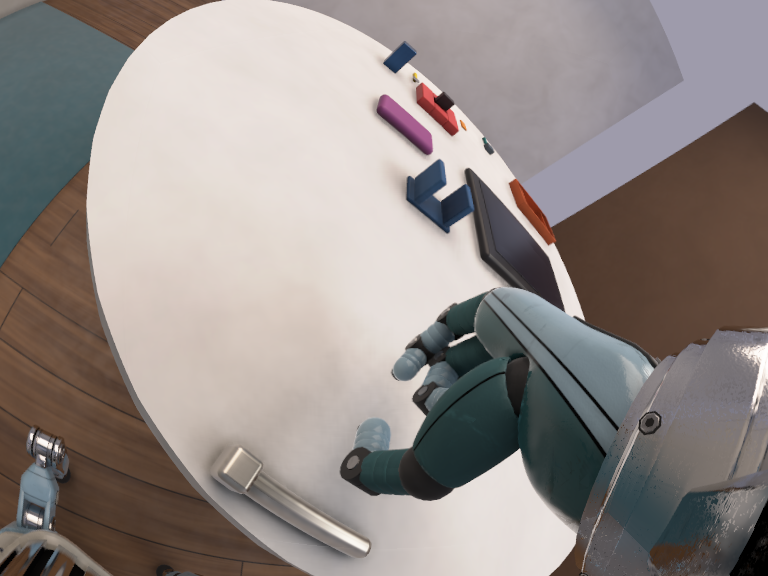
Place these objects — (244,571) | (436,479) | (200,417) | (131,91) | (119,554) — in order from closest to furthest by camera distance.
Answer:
(436,479) → (200,417) → (131,91) → (119,554) → (244,571)

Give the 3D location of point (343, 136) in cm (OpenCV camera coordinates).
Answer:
(-3.6, -13.5, 27.4)

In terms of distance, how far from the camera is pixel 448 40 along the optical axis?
2.05 meters

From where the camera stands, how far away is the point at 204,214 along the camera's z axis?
14.7 centimetres

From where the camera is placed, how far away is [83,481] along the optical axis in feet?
1.37

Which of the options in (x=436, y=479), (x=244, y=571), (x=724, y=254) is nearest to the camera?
(x=436, y=479)

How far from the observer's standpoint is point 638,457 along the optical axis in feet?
0.11

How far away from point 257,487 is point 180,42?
11.93 inches

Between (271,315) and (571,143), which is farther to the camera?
(571,143)

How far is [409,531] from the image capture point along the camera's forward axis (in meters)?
0.14

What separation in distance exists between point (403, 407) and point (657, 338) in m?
1.96

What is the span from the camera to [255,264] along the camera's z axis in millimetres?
158

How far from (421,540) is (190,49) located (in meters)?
0.37

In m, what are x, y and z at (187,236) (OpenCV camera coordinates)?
(-0.093, -0.024, 0.136)

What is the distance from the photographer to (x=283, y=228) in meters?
0.18

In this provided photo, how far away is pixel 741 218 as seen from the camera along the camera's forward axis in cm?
112.3

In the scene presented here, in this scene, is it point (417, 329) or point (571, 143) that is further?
point (571, 143)

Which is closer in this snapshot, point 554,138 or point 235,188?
point 235,188

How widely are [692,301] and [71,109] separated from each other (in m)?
2.96

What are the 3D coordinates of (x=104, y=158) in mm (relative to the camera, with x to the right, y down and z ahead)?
(-138, -64, 114)

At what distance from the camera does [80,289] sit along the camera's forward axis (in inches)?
23.00

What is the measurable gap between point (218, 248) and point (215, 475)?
4.03 inches

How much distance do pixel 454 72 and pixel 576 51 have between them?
1.08 metres
